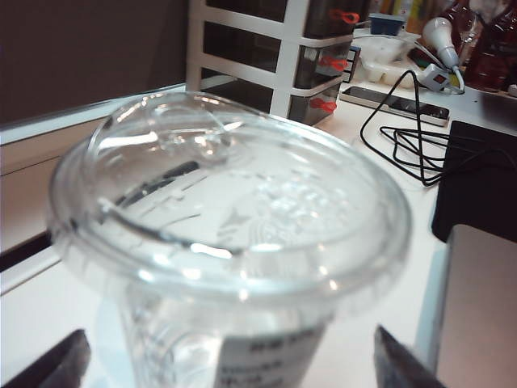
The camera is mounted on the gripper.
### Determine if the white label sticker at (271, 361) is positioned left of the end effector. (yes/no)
no

